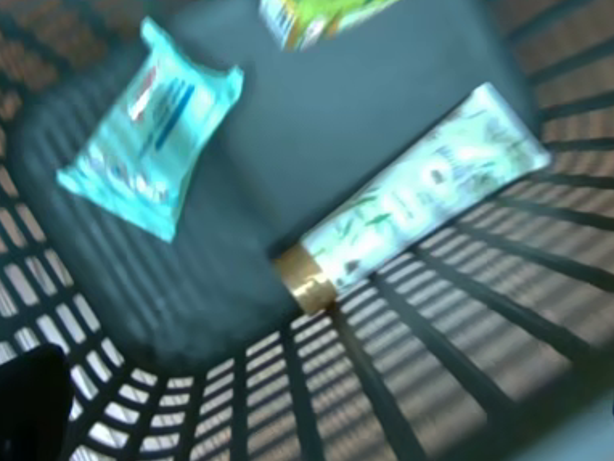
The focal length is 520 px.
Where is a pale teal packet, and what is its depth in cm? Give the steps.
Pixel: (130, 171)
Endpoints: (111, 212), (190, 61)
Size in the image = √((190 - 111)² + (212 - 61)²) = 170 px
Physical size ≈ 11.6 cm
Distance = focal length · physical size / size in the image = 520 · 11.6 / 170 = 35.5 cm
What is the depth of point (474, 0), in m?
0.397
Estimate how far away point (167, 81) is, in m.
0.346
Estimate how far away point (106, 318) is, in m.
0.362
